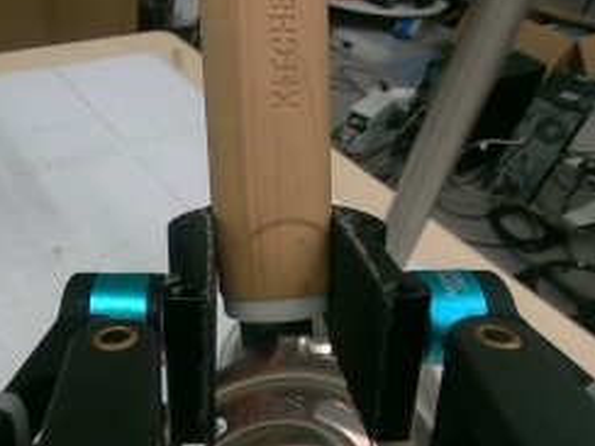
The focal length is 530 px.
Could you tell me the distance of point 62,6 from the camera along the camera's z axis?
180.9 centimetres

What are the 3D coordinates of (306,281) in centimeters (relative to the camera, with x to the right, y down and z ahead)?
(0.1, 1.0, 8.8)

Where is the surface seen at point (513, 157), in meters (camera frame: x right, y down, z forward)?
(0.633, -0.196, 1.698)

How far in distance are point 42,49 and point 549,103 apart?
1414 millimetres

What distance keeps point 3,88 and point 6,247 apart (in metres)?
0.26

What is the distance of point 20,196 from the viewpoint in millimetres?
416

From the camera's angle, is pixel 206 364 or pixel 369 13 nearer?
pixel 206 364

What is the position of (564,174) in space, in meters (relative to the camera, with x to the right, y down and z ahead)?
(0.911, -0.168, 1.994)

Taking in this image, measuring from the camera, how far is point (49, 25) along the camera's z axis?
1813 millimetres

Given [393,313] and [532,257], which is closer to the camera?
[393,313]

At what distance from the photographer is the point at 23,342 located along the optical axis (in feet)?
1.02

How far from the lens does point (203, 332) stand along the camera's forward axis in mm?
69

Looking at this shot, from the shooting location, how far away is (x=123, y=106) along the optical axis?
0.56m

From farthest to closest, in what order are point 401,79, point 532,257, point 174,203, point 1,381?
1. point 401,79
2. point 532,257
3. point 174,203
4. point 1,381

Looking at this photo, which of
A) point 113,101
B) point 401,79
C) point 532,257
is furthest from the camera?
point 401,79

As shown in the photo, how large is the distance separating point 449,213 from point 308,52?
66.69 inches

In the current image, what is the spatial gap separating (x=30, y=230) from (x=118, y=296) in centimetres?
36.6

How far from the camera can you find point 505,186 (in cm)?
178.6

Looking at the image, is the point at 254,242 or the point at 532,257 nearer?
the point at 254,242

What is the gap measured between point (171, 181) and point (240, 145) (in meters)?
0.40

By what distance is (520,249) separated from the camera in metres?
1.63

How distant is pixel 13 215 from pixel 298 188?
384mm

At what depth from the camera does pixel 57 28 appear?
183.7 centimetres
